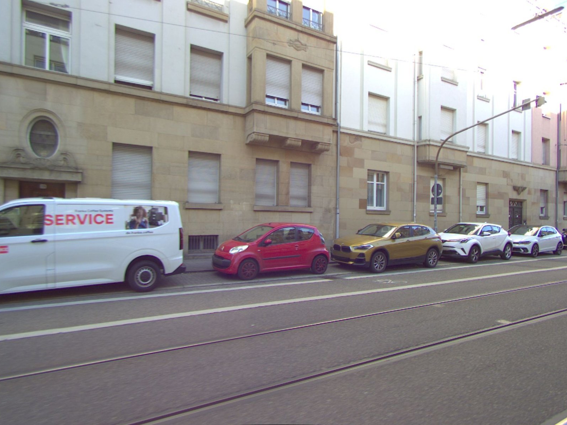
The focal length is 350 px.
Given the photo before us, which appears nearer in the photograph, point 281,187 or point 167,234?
point 167,234

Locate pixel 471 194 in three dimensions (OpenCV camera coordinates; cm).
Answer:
(1108, -102, 2061)

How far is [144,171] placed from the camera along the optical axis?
1157 centimetres

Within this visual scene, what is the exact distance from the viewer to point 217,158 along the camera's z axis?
41.7 ft

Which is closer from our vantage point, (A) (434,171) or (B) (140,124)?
(B) (140,124)

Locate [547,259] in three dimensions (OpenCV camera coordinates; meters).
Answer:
(10.59, 1.80, 14.04)

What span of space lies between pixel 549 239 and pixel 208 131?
56.7 ft

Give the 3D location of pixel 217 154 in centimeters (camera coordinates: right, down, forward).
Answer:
(-240, -204, 1273)

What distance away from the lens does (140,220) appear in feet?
24.8

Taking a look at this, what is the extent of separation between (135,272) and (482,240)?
1321 cm

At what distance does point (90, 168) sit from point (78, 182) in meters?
0.54

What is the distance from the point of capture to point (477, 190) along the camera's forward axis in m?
21.3

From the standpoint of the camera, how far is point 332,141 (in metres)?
15.3

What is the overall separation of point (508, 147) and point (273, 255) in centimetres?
2060

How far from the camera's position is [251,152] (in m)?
13.3

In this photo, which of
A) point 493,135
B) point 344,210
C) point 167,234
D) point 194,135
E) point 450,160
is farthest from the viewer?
point 493,135

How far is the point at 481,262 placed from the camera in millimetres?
12613

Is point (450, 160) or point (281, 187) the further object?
point (450, 160)

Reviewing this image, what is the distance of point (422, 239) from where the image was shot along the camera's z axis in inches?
481

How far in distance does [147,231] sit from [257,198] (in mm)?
6446

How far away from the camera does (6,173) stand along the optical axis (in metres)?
9.30

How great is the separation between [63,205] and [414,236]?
1020 cm

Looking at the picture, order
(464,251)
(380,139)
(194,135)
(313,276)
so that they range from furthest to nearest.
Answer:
(380,139) > (464,251) > (194,135) > (313,276)
